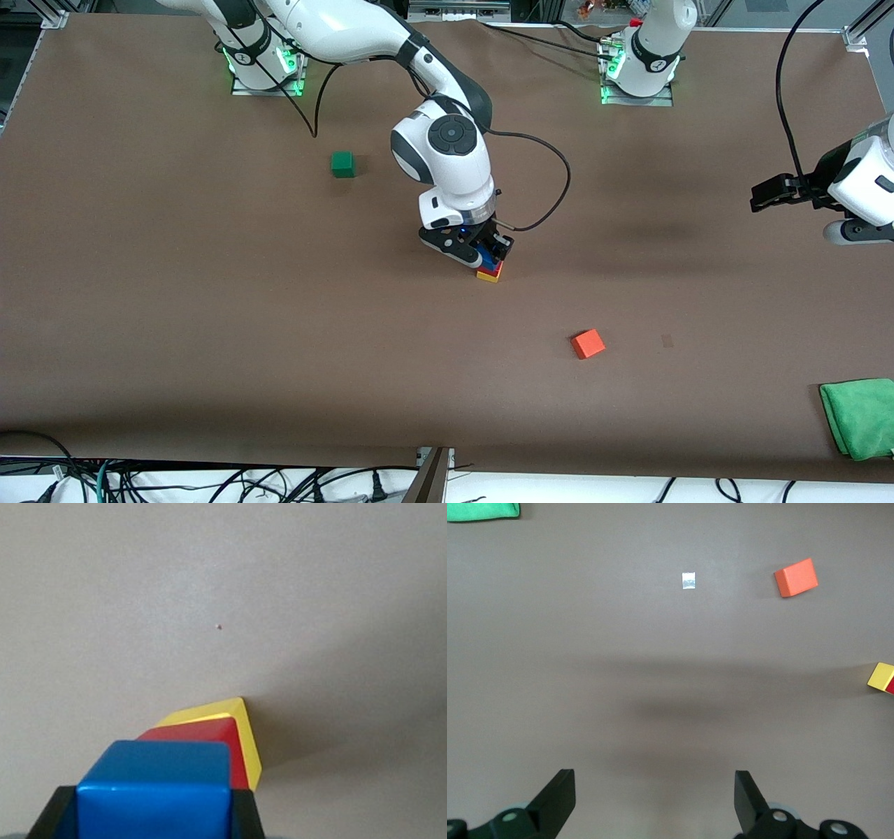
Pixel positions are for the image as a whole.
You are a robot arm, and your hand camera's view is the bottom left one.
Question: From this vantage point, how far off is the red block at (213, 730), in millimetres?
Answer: 231

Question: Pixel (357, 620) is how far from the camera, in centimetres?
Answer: 28.2

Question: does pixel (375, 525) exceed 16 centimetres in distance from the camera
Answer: Yes

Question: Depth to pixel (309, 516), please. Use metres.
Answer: 0.279

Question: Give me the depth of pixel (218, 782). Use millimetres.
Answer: 142

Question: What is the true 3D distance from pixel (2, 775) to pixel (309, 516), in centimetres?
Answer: 28.2

